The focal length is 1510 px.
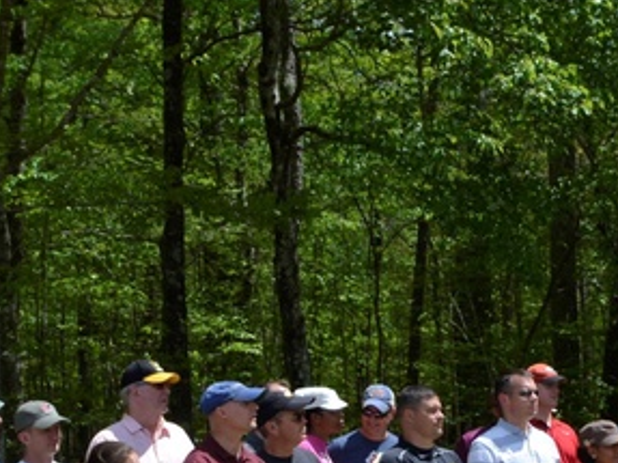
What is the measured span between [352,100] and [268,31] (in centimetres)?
207

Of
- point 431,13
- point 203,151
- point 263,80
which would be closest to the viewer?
point 431,13

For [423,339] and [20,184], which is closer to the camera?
[20,184]

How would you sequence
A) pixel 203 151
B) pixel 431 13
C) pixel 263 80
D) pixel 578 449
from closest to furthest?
1. pixel 578 449
2. pixel 431 13
3. pixel 263 80
4. pixel 203 151

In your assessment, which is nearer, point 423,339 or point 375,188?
point 375,188

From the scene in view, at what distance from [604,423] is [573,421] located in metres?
10.6

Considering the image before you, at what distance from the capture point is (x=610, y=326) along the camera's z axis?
19965 mm

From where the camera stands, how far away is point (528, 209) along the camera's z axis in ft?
55.6

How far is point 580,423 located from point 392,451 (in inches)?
467

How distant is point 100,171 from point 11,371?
2480 millimetres

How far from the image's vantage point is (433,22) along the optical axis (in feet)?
45.5

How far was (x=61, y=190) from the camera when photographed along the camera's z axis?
52.3 ft

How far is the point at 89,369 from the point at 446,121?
10895mm

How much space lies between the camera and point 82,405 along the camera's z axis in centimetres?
2260

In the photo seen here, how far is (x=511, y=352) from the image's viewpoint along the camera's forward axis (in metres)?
20.8

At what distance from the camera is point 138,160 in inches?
738

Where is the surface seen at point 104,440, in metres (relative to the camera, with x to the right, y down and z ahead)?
(-0.91, 0.93, 6.78)

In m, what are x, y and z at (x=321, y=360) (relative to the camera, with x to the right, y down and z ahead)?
(0.22, 2.24, 26.15)

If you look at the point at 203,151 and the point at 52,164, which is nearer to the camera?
the point at 52,164

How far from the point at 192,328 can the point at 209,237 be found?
51.5 inches

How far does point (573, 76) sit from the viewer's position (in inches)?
633

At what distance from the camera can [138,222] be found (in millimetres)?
19122

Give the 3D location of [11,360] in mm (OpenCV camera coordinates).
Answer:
(-3033, 1325, 15661)
